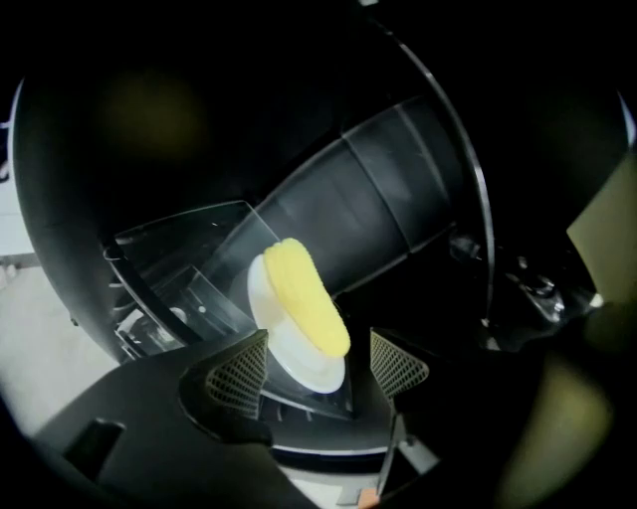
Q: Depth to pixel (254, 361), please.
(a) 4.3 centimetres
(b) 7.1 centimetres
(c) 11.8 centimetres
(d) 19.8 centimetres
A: (b) 7.1 centimetres
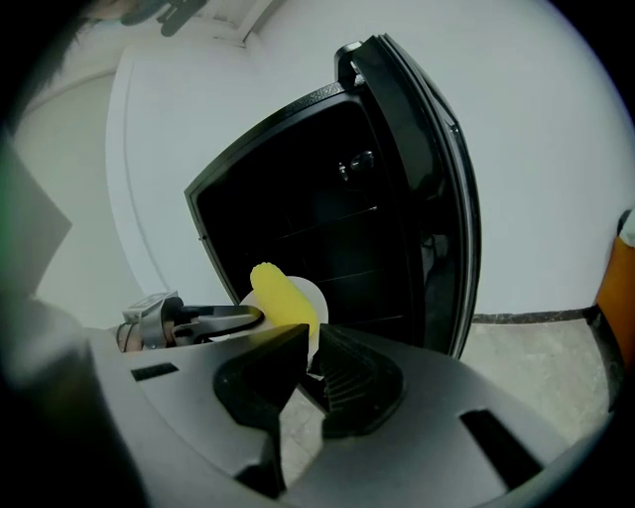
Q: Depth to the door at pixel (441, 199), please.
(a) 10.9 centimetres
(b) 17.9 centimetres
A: (a) 10.9 centimetres
